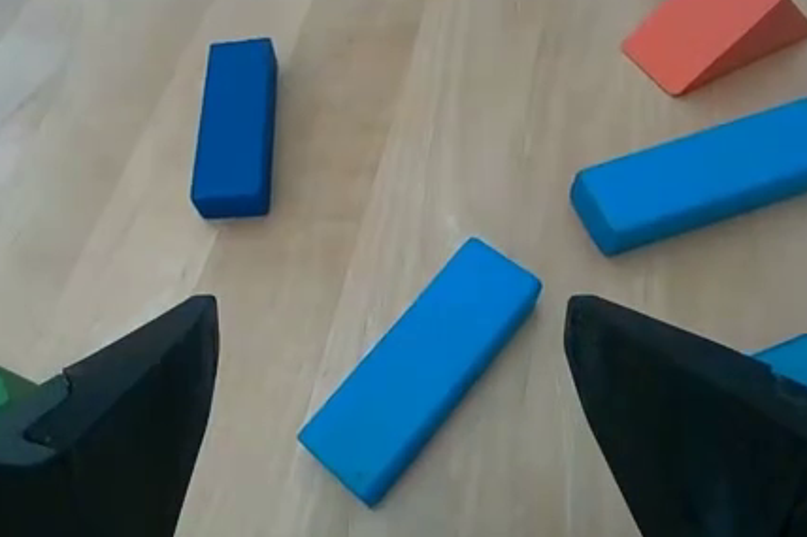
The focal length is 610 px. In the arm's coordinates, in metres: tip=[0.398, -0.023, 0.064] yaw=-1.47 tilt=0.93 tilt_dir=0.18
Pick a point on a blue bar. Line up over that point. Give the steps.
Blue bar: pixel (421, 374)
Spot straight below the gripper: (394, 419)
Gap right in the picture ≈ 0.007 m
Gap up in the picture ≈ 0.011 m
Picture right, in the arm's axes = (cos(yaw), sin(yaw)) = (cos(-1.47), sin(-1.47)) = (0.101, -0.995)
Picture up, in the arm's axes = (-sin(yaw), cos(yaw)) = (0.995, 0.101)
Move = gap right · picture right + gap up · picture up = 0.007 · (0.101, -0.995) + 0.011 · (0.995, 0.101) = (0.012, -0.006) m
Target = tip + move = (0.398, -0.023) + (0.012, -0.006) = (0.410, -0.029) m
Distance to move = √(0.012² + (-0.006)²) = 0.013 m
Already lined up (within 0.02 m)? 0.013 < 0.02, so yes
